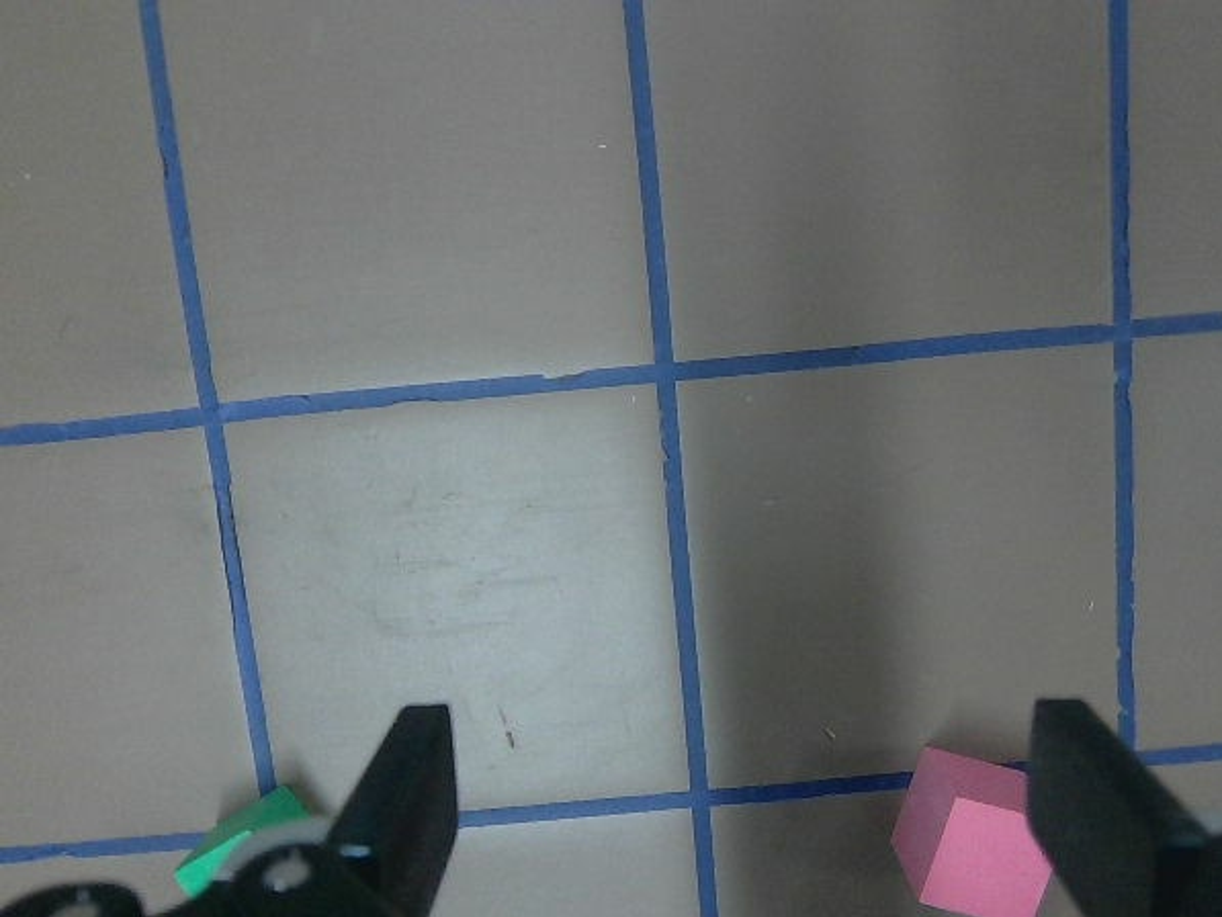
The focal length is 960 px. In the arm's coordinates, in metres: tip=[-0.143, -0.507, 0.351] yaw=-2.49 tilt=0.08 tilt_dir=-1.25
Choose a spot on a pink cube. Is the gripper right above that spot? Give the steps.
Pink cube: at (967, 848)
Where the gripper would land: (691, 474)
Error right in the picture: about 0.136 m
Error up in the picture: about -0.187 m
Picture right, in the arm's axes = (cos(yaw), sin(yaw)) = (cos(-2.49), sin(-2.49)) = (-0.795, -0.606)
Picture up, in the arm's axes = (-sin(yaw), cos(yaw)) = (0.606, -0.795)
Move = error right * picture right + error up * picture up = 0.136 * (-0.795, -0.606) + (-0.187) * (0.606, -0.795) = (-0.221, 0.066) m
Goal = tip + move = (-0.143, -0.507) + (-0.221, 0.066) = (-0.364, -0.441) m
Distance to move = sqrt((-0.221)^2 + 0.066^2) = 0.231 m
Lined up (within 0.02 m)? 0.231 >= 0.02, so no
